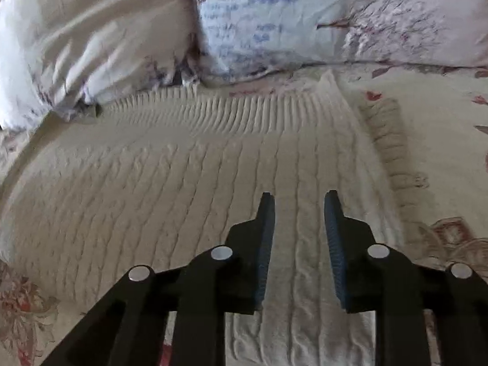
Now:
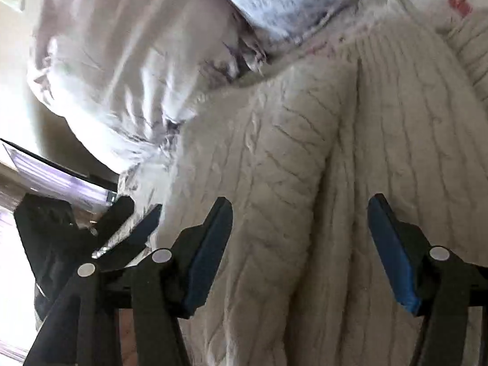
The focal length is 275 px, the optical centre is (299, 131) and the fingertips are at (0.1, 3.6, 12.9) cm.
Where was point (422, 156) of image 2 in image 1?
[326, 174]
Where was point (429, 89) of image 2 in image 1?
[340, 135]
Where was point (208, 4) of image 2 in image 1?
[180, 14]
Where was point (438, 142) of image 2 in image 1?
[340, 169]
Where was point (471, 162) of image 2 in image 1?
[364, 184]
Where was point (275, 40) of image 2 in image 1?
[214, 72]
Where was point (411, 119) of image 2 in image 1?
[322, 150]
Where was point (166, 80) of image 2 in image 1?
[109, 55]
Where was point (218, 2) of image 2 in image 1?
[187, 18]
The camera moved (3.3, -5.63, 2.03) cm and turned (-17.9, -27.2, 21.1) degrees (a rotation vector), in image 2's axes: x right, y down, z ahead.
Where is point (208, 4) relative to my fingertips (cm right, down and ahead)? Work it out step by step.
Same point in image 1: (180, 14)
Lens distortion: too large to triangulate
Depth by eye ≈ 26.4 cm
Right of the camera ≈ -9.9 cm
Down from the camera ≈ -13.8 cm
From the fingertips = (right, down, depth) - fingertips = (-9.9, -13.8, 26.4) - (0.1, 3.6, 12.9) = (-10.0, -17.4, 13.5) cm
Would closing now pinch that exact spot? no
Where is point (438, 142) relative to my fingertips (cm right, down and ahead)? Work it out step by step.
Same point in image 1: (340, 169)
Lens distortion: noticeable, but triangulation still works here
With the camera's turn undone = (340, 169) rotated by (17.9, 27.2, -21.1) degrees = (493, 31)
Disparity in y = 31 - 142 = -111 px
Pixels from centre = 31 - 131 = -100 px
Depth = (focal length · move down - pixels from centre · move ahead) / disparity = (275 · (-5.63) - (-100) · 2.03) / (-111) = (-1548.25 - (-203)) / (-111) = -1345.25 / (-111) = 12.1 cm
Right of the camera ≈ 6.7 cm
Down from the camera ≈ 0.5 cm
From the fingertips = (right, down, depth) - fingertips = (6.7, 0.5, 12.1) - (0.1, 3.6, 12.9) = (6.6, -3.1, -0.8) cm
Would closing now pinch that exact spot? no
